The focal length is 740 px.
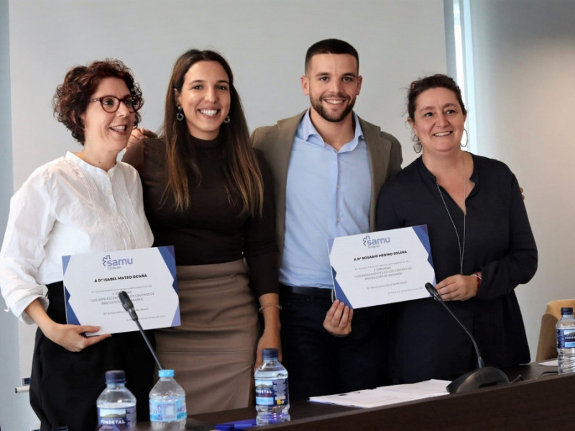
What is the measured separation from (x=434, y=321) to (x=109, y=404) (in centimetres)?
152

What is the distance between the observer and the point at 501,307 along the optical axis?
2.88 metres

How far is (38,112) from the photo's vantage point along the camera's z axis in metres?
3.89

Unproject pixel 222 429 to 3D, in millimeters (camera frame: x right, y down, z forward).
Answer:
(-155, 510, 1749)

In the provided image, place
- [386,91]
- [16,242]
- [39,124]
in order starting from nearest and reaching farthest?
1. [16,242]
2. [39,124]
3. [386,91]

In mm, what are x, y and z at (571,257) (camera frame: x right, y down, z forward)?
(2182, 324, 5645)

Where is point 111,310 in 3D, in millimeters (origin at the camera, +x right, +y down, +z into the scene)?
(-547, 296, 2293)

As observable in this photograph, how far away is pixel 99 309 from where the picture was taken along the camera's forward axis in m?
2.29

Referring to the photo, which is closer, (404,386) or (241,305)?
(404,386)

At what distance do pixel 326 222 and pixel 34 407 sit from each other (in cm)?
132

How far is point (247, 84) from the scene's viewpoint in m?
4.46

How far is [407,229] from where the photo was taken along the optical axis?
9.03ft

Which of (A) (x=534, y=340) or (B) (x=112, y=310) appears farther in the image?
(A) (x=534, y=340)

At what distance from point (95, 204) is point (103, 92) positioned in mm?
399

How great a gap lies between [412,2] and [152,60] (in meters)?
1.82

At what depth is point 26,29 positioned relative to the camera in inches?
154

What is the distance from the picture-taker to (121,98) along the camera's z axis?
8.34ft

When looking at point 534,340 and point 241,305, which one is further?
point 534,340

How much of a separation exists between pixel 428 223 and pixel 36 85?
7.39 ft

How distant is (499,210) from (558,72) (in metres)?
3.21

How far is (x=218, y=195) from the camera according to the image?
2.75 m

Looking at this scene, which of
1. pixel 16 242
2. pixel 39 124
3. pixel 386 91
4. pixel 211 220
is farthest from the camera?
pixel 386 91

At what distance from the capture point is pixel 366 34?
478 cm
